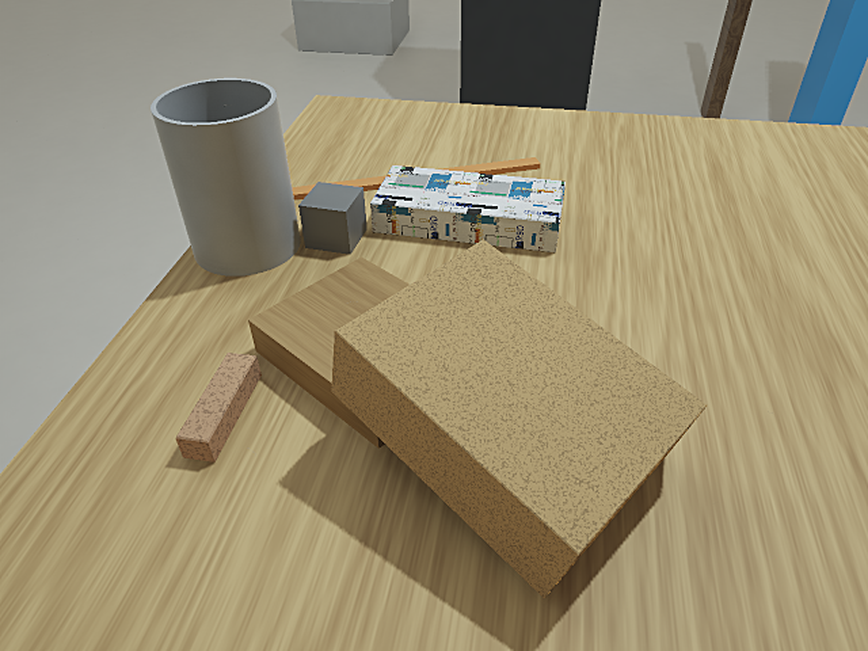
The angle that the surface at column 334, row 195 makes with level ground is 0°.
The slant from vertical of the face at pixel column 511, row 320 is 77°.
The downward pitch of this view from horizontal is 40°.
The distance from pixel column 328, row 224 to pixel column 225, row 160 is 8 centimetres.
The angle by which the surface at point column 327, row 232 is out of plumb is 0°.
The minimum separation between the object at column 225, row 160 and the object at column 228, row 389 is 9 centimetres.
